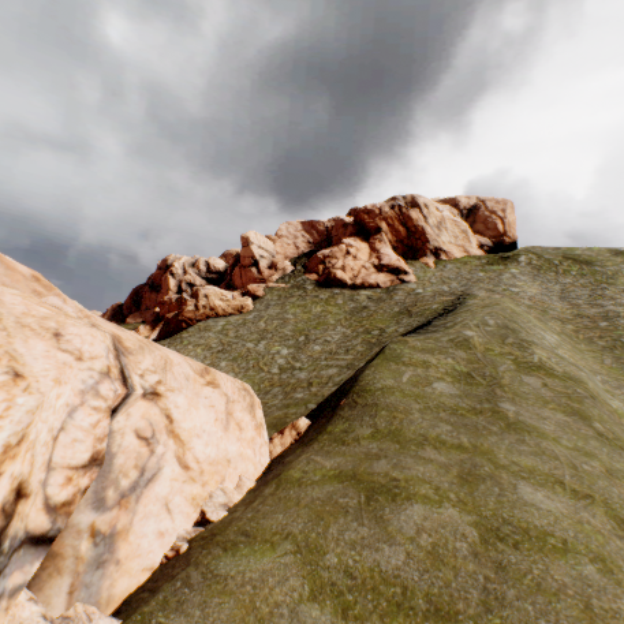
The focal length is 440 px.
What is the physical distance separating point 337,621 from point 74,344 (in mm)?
8411

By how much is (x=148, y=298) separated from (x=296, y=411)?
168 feet

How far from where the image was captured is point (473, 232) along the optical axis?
6872 cm

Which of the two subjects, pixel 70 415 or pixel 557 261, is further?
pixel 557 261

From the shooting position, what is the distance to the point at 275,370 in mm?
36057

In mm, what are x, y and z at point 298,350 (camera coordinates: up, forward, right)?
(-3532, 39733, -1268)

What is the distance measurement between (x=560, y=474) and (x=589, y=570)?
14.4 ft

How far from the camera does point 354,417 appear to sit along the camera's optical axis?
17.9 metres

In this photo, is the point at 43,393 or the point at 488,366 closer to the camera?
the point at 43,393

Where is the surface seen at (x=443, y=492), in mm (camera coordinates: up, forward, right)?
(-5008, 12135, 3622)

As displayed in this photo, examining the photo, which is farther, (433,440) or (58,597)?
(433,440)

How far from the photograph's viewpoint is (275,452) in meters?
18.8

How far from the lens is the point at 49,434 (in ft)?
28.6

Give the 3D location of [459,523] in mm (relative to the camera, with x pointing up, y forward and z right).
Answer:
(-5358, 11063, 3716)

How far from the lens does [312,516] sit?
1152 centimetres

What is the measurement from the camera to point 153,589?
1008 centimetres

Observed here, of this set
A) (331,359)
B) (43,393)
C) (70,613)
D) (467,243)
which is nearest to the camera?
(43,393)

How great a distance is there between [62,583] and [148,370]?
599 cm

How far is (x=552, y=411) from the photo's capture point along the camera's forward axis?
60.7 ft

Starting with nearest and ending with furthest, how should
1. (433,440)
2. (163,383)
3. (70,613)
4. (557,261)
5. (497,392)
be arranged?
(70,613) → (163,383) → (433,440) → (497,392) → (557,261)

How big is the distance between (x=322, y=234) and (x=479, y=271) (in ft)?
83.1

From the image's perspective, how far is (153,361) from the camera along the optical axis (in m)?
14.4

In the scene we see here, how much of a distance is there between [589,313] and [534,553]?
121ft
